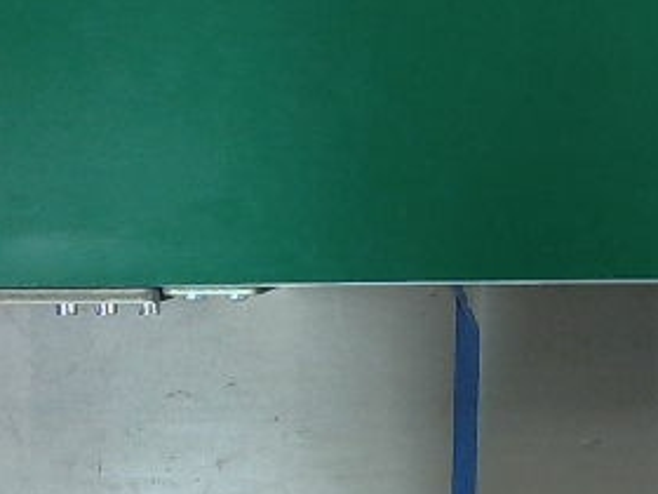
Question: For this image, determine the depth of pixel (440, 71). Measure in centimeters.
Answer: Roughly 37.4 centimeters.

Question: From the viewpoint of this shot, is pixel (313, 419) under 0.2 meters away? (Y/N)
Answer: N

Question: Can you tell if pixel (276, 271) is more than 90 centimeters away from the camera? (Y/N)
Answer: N

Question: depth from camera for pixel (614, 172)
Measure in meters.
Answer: Around 0.369 meters.

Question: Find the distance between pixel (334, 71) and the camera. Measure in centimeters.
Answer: Looks like 37.6 centimeters.

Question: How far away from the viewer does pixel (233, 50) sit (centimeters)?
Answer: 37.9 centimeters or so.

